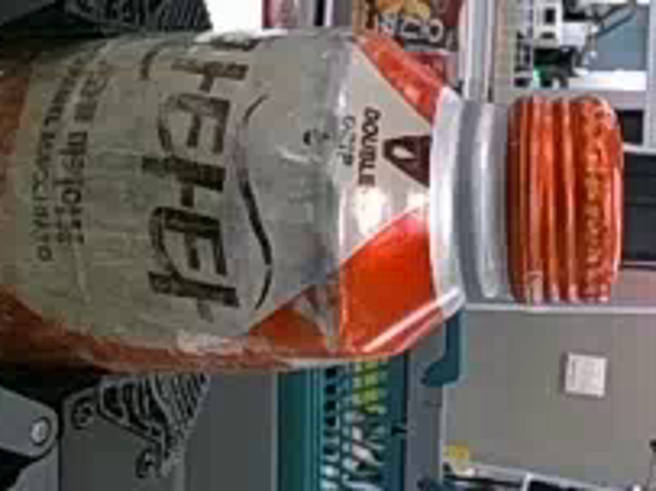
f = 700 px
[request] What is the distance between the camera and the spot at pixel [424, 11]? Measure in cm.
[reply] 146 cm
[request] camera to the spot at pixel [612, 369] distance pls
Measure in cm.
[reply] 213 cm
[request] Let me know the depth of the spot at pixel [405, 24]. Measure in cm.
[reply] 147 cm
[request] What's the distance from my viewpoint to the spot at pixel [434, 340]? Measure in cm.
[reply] 53 cm
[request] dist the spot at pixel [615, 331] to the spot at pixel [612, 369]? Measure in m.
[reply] 0.13 m
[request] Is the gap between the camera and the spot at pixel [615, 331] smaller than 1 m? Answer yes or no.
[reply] no
